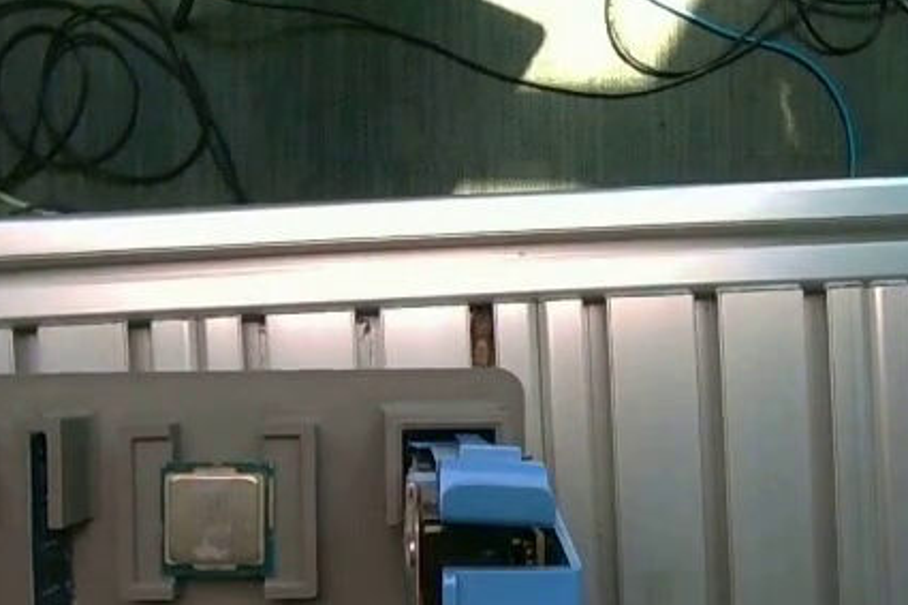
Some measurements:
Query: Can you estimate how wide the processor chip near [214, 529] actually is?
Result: 1.4 inches
